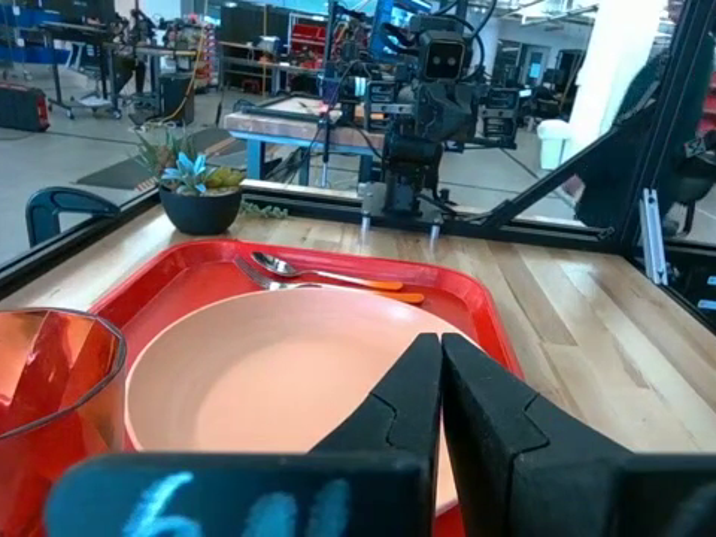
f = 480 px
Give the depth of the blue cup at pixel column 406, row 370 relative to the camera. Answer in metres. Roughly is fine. I'd need a view that shows the blue cup, and this one doesn't.
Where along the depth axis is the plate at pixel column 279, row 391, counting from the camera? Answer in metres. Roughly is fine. approximately 0.4 m
